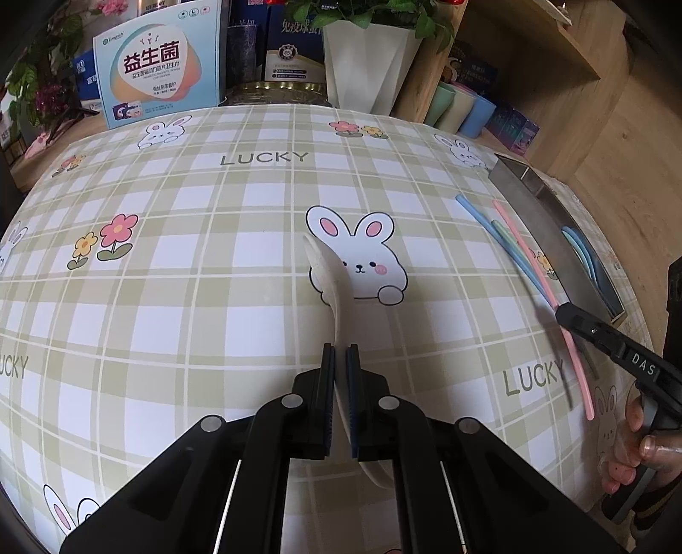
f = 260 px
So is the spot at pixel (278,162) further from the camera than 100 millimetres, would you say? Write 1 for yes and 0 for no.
1
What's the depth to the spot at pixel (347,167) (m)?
Roughly 0.256 metres.
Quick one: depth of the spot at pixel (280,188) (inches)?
Approximately 8.6 inches.
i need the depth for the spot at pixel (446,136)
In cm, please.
38.6 centimetres.
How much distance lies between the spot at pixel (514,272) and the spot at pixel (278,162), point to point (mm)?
Estimated: 263 millimetres.
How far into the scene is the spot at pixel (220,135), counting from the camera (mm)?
Roughly 262 millimetres.
